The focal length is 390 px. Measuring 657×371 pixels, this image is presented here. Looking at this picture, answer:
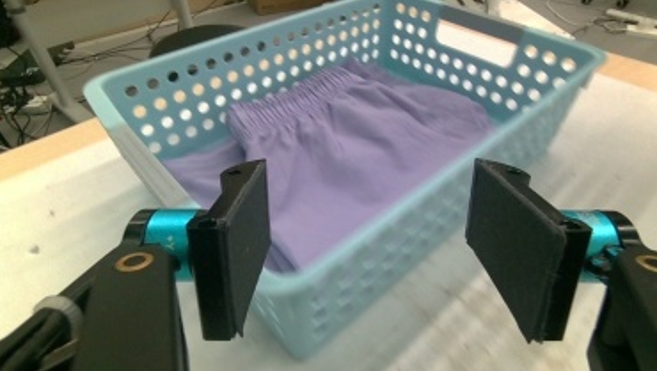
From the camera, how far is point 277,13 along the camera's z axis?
8.148ft

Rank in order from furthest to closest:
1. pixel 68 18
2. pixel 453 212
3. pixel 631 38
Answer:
1. pixel 631 38
2. pixel 68 18
3. pixel 453 212

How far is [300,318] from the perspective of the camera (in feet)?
0.539

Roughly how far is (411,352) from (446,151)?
0.165 metres

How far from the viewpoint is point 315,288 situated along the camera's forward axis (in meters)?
0.152

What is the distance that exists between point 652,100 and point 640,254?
427 millimetres

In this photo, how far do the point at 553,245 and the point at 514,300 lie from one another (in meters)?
0.020

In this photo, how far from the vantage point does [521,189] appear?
86mm

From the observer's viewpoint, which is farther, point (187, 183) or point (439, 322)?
point (187, 183)

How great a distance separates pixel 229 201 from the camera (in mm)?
83

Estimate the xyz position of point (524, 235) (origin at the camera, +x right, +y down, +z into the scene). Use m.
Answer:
(0.042, 0.011, 0.082)

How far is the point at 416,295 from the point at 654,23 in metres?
2.752

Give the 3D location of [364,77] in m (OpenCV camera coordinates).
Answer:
(0.036, -0.107, 0.382)

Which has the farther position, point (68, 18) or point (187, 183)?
point (68, 18)

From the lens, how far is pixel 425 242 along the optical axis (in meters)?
0.222

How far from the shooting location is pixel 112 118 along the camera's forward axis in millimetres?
216

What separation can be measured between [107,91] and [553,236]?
0.267 metres

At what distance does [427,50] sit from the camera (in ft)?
1.214

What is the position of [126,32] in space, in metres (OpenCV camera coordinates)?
(-1.163, -0.882, 2.232)

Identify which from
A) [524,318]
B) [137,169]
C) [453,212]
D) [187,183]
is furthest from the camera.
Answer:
[187,183]

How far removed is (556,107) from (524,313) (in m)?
0.223

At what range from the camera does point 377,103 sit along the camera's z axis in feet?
1.067

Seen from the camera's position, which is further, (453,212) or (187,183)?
(187,183)
